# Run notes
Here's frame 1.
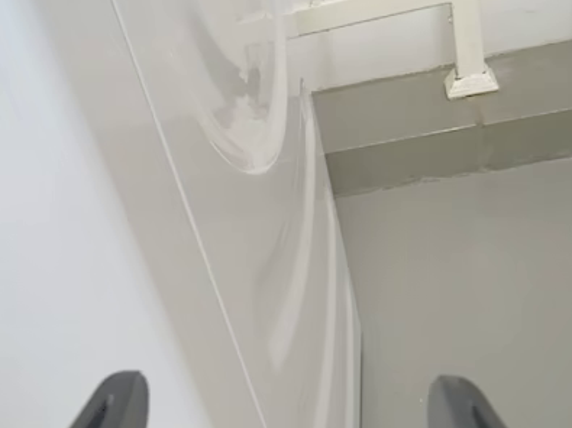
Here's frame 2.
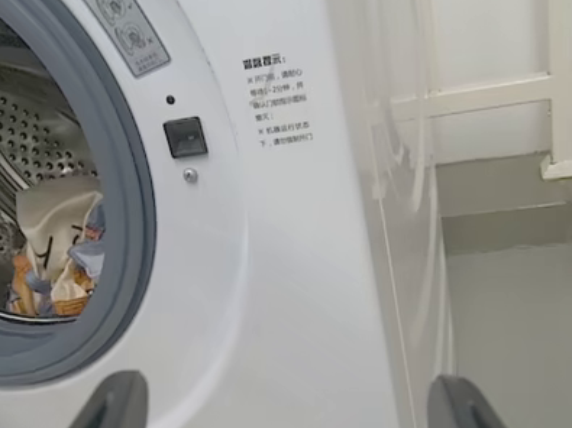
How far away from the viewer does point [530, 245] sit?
Around 112.5cm.

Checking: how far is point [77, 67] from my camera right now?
Around 39.0cm.

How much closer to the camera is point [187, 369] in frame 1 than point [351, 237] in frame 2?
14.4cm.

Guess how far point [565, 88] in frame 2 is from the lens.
Around 107.6cm.

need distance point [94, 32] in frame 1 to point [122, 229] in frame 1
Around 5.7cm.

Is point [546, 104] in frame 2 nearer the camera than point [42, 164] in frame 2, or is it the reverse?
Point [42, 164] in frame 2.

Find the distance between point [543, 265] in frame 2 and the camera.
Around 108.5cm.

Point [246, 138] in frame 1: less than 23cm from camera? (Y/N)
N.

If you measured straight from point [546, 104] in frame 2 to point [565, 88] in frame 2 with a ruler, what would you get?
Around 6.2cm.

